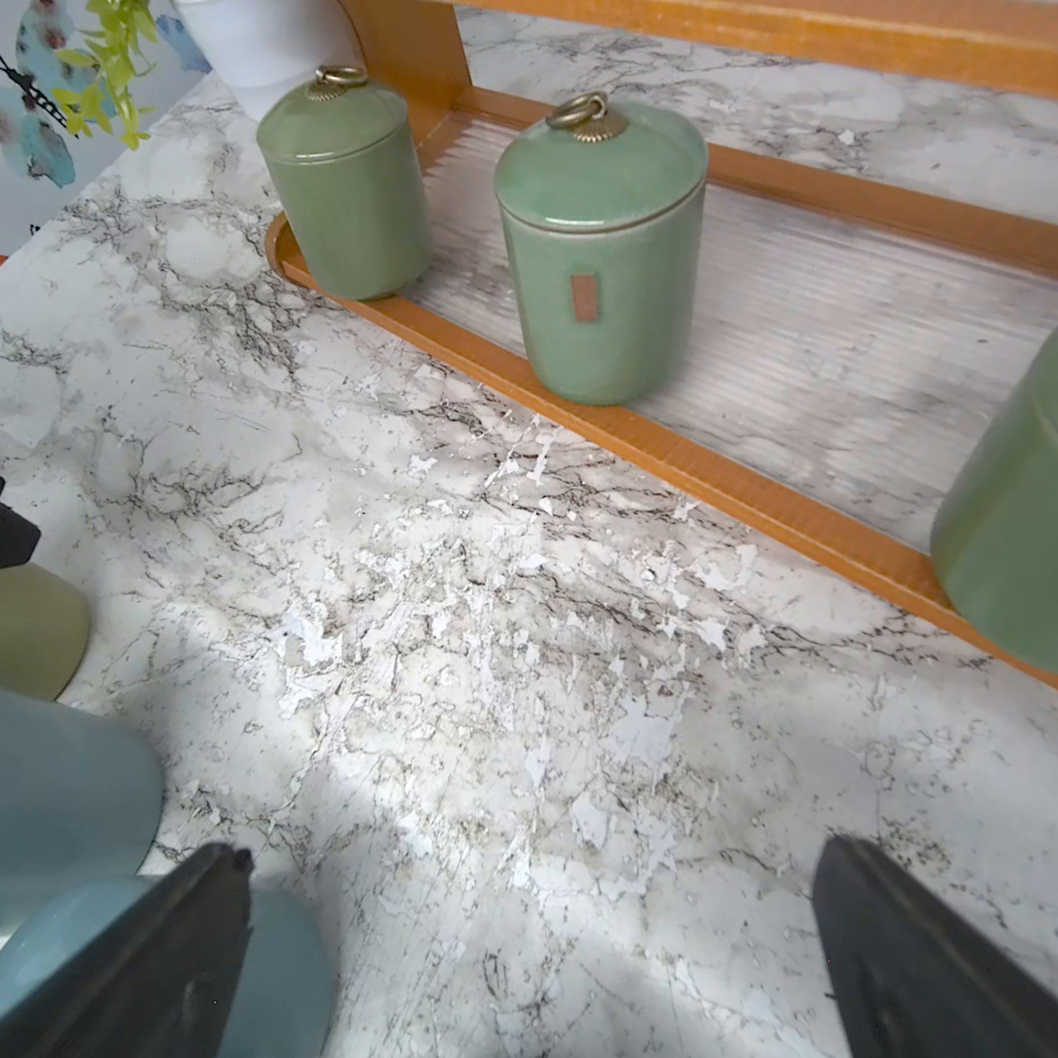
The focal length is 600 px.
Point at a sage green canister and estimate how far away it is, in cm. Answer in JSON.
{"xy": [600, 174], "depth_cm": 21.1}
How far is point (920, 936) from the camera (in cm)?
7.3
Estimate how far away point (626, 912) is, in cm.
20.7
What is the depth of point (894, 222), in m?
0.304
